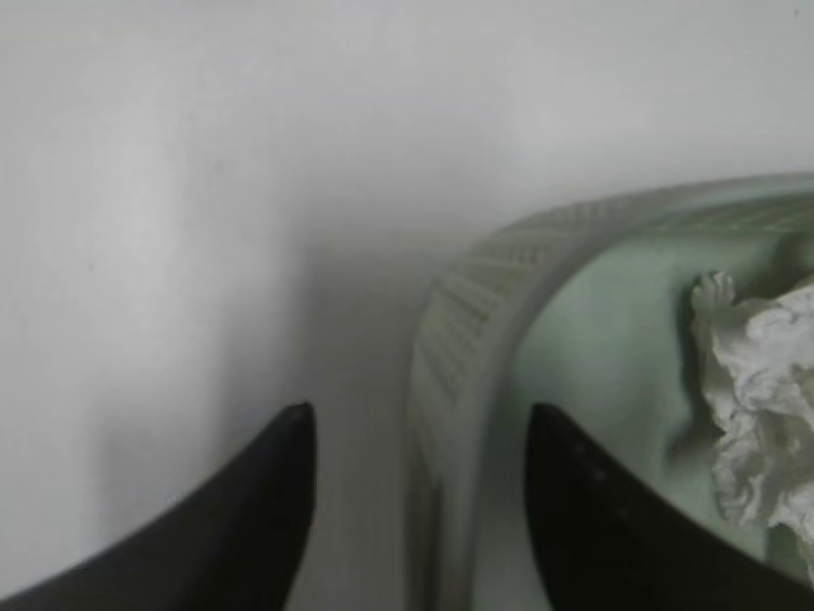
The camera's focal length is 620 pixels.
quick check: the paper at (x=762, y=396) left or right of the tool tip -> right
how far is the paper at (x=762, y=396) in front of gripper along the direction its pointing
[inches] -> 1.6 inches
